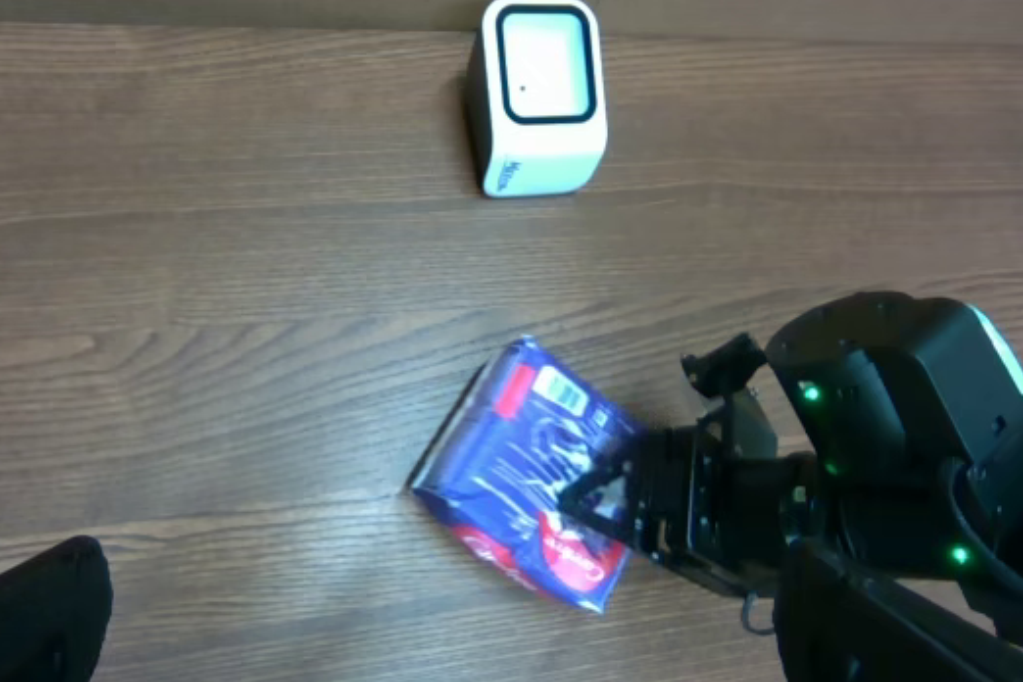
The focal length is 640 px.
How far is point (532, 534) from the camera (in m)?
0.37
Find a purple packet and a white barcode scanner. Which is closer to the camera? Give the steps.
Purple packet: pixel (532, 428), depth ~ 38.6 cm
White barcode scanner: pixel (535, 65), depth ~ 44.9 cm
Comparison: 38.6 < 44.9
Closer to the camera: purple packet
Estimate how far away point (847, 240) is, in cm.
55.5
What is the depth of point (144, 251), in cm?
43.8
